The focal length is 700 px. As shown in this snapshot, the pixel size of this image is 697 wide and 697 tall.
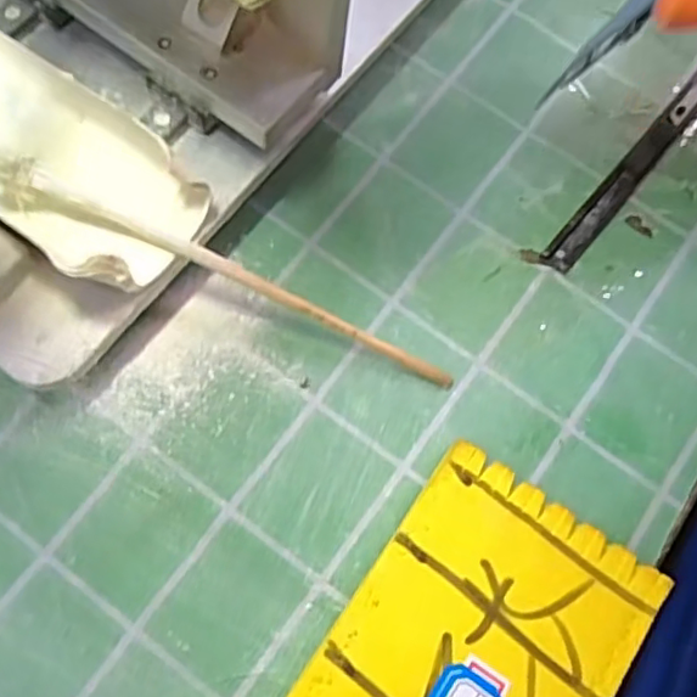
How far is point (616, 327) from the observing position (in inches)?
10.56

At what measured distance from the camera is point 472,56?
0.305 meters

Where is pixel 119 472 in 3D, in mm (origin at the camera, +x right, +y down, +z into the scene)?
(-77, 42, 230)

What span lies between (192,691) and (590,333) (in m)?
0.186

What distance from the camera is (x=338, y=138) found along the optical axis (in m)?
0.286

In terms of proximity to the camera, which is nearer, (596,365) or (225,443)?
(225,443)

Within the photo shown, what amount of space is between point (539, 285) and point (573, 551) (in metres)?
0.099

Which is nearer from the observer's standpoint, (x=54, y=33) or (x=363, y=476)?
(x=363, y=476)

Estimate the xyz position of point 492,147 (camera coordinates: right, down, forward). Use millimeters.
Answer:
(57, -80, 291)

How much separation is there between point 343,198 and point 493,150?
6.6cm

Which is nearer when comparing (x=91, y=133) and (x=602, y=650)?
(x=602, y=650)

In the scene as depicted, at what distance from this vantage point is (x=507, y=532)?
8.86 inches

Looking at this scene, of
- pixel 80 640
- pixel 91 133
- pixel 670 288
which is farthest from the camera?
pixel 670 288

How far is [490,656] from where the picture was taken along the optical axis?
0.694 ft

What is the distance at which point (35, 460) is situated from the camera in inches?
9.06

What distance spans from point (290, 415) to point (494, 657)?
3.99 inches

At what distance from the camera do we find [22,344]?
221mm

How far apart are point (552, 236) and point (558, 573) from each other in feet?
0.421

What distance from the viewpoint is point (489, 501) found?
0.228m

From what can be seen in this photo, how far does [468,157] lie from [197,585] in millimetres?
193

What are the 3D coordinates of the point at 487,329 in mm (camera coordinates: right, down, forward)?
(51, -7, 263)

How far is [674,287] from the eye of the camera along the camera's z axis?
10.87 inches

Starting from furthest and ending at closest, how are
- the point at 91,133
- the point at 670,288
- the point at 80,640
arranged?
the point at 670,288 → the point at 91,133 → the point at 80,640
